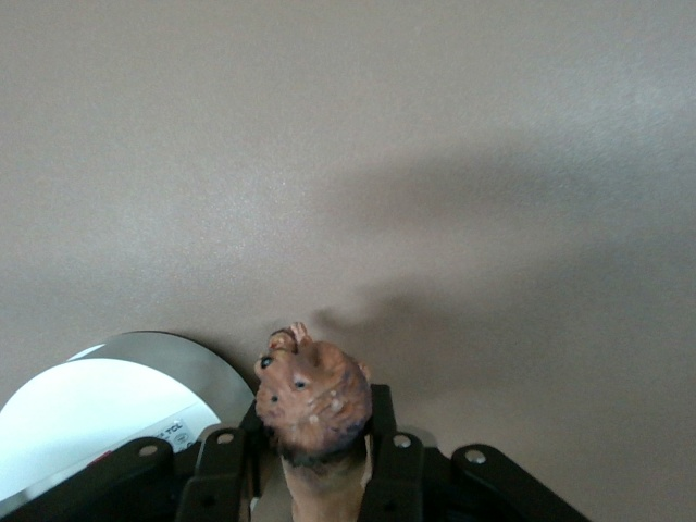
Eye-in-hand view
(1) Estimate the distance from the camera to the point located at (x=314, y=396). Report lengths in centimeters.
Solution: I'd estimate 11.7 centimeters.
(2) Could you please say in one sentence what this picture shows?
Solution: A black gripper holds a small brown and tan figurine above a plain greyish-beige surface, with a round white and grey object at the lower left.
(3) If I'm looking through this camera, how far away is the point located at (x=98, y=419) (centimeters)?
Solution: The camera is 17.5 centimeters from the point located at (x=98, y=419).
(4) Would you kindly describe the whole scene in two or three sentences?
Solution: The view looks onto a plain, slightly shiny greyish-beige surface with soft shadows on the right. At the bottom, black gripper fingers with visible screws hold a reddish-brown and tan figurine. To the lower left is a round object with a white top, a grey side and a small printed label.
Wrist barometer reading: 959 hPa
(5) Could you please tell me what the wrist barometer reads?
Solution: The wrist barometer reads 959 hPa.
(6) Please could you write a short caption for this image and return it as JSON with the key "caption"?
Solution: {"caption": "A black gripper holding a small brown figurine near a round white object"}
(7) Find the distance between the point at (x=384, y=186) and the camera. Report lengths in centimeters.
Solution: Around 18.8 centimeters.
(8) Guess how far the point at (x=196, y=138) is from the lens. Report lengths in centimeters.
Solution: 18.9 centimeters from the camera.
